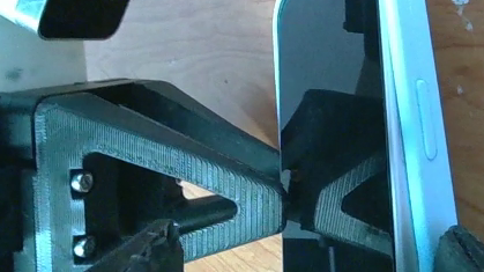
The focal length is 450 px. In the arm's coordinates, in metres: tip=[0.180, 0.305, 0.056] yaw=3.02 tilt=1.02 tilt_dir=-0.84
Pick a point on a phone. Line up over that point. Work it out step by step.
Phone: pixel (357, 92)
Where the gripper would land: (368, 230)
Gap right in the image ≈ -0.005 m
Gap up in the image ≈ 0.034 m
Image right, in the arm's axes = (cos(yaw), sin(yaw)) = (cos(3.02), sin(3.02)) = (-0.993, 0.121)
Image up, in the arm's axes = (-sin(yaw), cos(yaw)) = (-0.121, -0.993)
Move = gap right × image right + gap up × image up = -0.005 × (-0.993, 0.121) + 0.034 × (-0.121, -0.993) = (0.001, -0.034) m
New position = tip + move = (0.180, 0.305) + (0.001, -0.034) = (0.181, 0.271) m
Distance to move = √(0.001² + (-0.034)²) = 0.034 m
Lined up before the move (within 0.02 m)? 0.034 ≥ 0.02, so no
